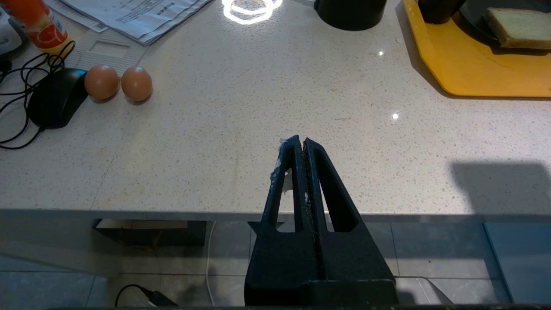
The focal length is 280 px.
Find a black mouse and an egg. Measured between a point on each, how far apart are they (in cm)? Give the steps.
Black mouse: pixel (60, 94), depth ≈ 43.2 cm
Egg: pixel (136, 85), depth ≈ 42.7 cm
Difference in the image plane ≈ 12.6 cm
Depth difference = 43.2 - 42.7 = 0.5 cm
Distance = √(difference in the image plane² + depth difference²) = √(12.6² + 0.5²) = 12.6 cm
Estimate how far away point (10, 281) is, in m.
1.058
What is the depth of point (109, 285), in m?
1.049
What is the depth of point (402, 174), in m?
0.389
